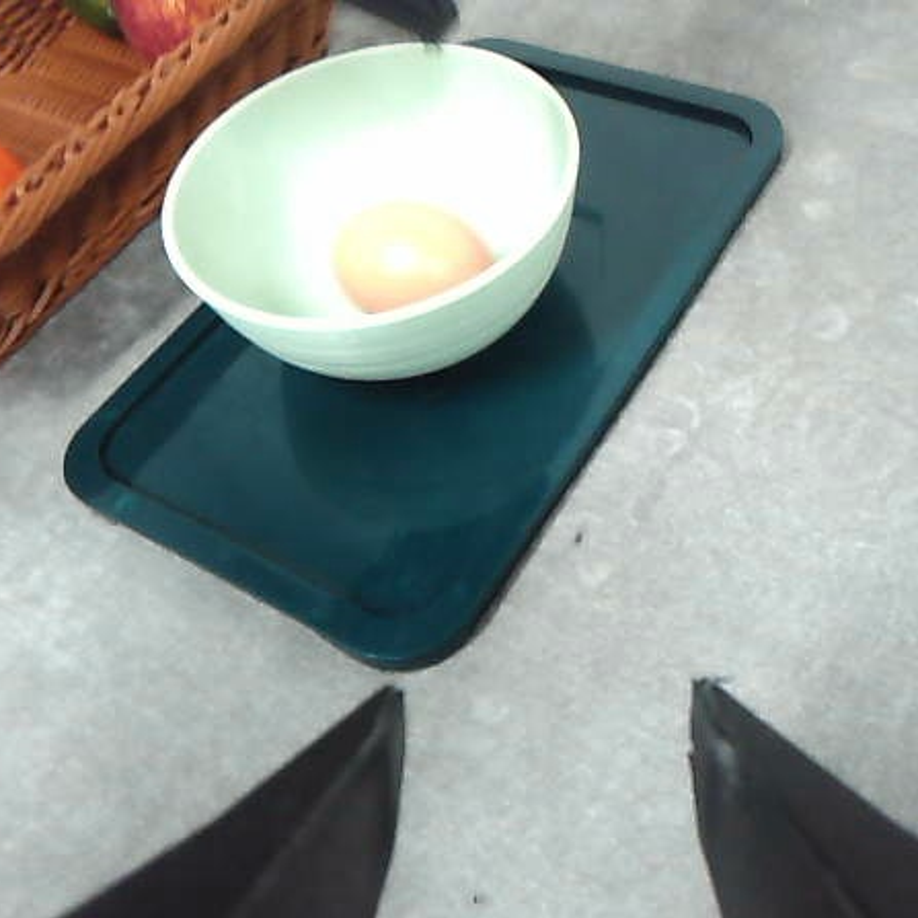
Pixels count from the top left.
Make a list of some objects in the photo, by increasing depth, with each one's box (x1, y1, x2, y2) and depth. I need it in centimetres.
1. dark green tray: [66, 41, 782, 670], 29.5 cm
2. brown egg: [335, 201, 493, 312], 31.4 cm
3. light green bowl: [162, 43, 579, 380], 32.3 cm

